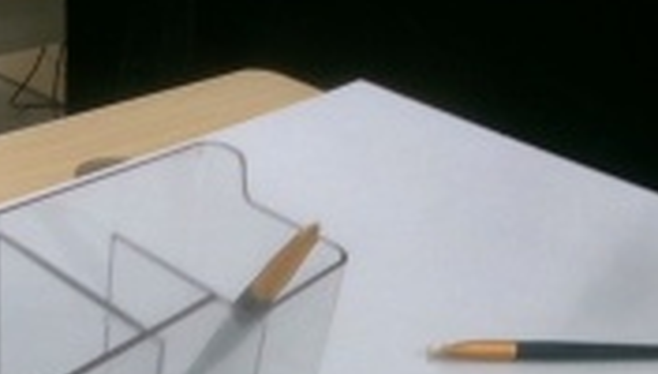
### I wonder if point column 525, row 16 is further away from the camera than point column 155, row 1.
no

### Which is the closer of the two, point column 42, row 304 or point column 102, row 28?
point column 42, row 304

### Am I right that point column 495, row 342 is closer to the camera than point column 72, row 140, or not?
yes

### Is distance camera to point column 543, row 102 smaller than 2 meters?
yes

